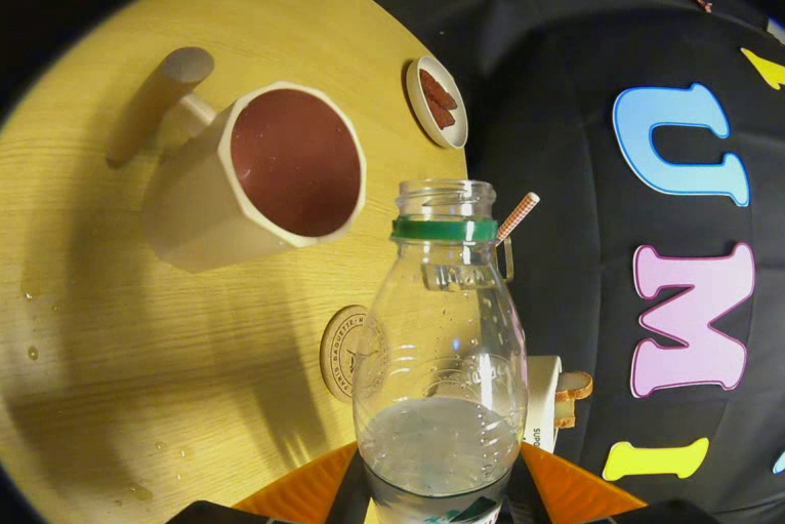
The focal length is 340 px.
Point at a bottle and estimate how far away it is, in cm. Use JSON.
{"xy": [440, 394], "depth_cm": 9.5}
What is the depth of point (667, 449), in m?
0.572
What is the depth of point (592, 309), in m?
0.601
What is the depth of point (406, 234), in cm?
9.3
